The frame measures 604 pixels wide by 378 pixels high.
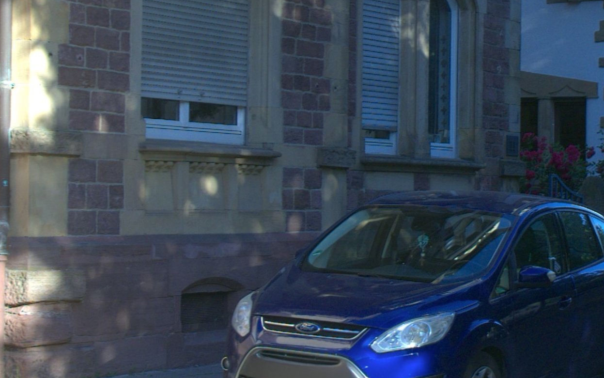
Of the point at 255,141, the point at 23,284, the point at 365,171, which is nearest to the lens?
the point at 23,284

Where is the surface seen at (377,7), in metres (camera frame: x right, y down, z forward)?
(0.76, -1.82, 16.75)

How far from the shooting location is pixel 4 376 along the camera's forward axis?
12.0m

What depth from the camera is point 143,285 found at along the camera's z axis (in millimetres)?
13121

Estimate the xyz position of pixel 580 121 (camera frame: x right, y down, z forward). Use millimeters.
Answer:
(4986, -1200, 29599)

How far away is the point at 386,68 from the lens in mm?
17153

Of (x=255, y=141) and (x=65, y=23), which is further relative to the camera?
(x=255, y=141)

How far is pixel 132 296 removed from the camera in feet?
42.7

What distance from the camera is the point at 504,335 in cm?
1084

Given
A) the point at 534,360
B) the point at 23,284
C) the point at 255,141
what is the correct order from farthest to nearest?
the point at 255,141
the point at 23,284
the point at 534,360

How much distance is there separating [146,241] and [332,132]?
284cm

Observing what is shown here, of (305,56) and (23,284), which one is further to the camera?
(305,56)

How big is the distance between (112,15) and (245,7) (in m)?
2.06

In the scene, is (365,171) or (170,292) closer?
(170,292)

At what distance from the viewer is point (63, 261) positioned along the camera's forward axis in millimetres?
12379

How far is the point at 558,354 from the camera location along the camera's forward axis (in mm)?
11522

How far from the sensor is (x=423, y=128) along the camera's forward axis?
1756 centimetres

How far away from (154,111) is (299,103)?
1495 mm

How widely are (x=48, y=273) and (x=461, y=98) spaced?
7.58 m

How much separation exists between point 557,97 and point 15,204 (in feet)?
45.9

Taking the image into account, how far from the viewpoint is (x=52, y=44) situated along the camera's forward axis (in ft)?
40.5

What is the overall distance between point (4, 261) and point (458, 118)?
25.9 feet

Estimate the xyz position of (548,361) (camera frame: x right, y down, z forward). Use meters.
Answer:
(1.69, 1.18, 11.39)
